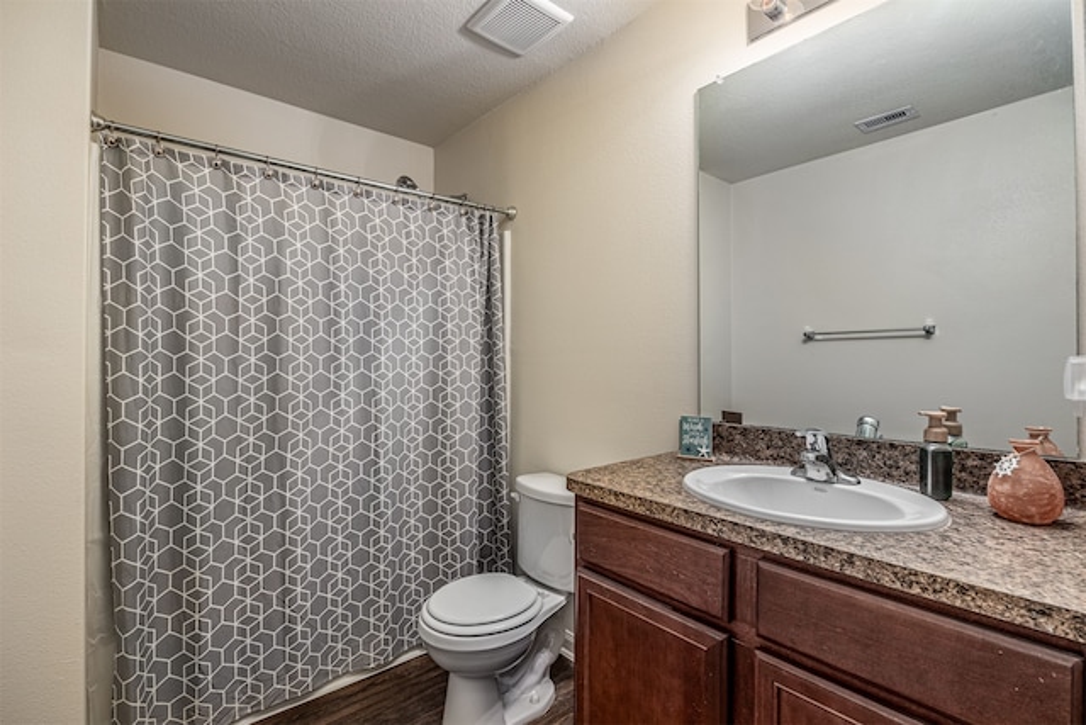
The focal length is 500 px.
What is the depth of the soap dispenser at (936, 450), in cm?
105.8
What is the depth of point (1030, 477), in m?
0.905
